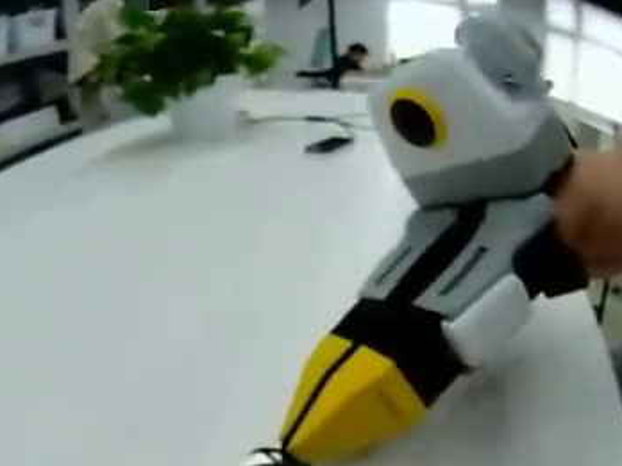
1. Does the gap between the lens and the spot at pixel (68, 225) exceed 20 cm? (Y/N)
Y
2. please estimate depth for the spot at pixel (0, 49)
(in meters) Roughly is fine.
1.40 m
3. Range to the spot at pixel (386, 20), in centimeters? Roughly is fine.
453 cm
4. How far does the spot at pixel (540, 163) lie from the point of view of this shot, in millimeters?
126 mm
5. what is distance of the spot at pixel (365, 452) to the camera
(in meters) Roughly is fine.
0.14 m
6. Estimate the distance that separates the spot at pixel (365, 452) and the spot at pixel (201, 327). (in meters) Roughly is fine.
0.12 m
